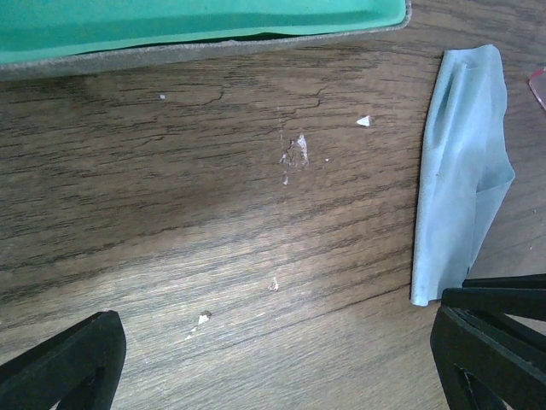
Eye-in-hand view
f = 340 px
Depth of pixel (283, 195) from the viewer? 14.8 cm
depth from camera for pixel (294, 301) 15.8 cm
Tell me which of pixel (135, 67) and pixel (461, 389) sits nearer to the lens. Pixel (461, 389)
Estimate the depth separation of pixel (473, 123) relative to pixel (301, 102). 4.0 cm
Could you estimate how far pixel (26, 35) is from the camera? 9.9 cm
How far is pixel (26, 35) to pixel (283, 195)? 10.3 cm
